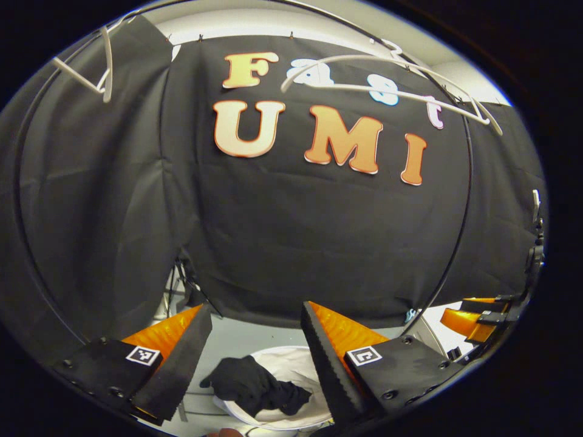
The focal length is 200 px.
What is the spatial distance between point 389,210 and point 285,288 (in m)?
0.745

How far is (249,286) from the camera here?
3.406 ft

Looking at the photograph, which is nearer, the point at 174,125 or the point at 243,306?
the point at 174,125

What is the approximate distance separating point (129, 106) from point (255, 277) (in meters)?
1.134

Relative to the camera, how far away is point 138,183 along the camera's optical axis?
23.27 inches

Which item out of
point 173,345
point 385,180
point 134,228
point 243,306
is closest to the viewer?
point 173,345

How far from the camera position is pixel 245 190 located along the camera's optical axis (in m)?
0.841

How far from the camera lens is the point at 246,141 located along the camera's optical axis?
76.3 centimetres

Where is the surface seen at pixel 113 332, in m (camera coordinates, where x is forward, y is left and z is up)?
(0.407, 0.709, -0.560)

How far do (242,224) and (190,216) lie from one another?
0.907ft

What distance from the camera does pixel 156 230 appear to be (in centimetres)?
73.9

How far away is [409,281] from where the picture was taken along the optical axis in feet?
3.287

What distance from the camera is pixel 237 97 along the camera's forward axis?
68.9cm

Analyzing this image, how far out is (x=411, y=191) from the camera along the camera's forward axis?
86.4 cm

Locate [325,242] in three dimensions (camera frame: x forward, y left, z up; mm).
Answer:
(968, -176, -136)

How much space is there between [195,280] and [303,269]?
24.90 inches

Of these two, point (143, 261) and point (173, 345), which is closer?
point (173, 345)

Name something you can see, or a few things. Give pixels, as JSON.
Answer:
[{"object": "white laundry hamper", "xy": [293, 365]}]
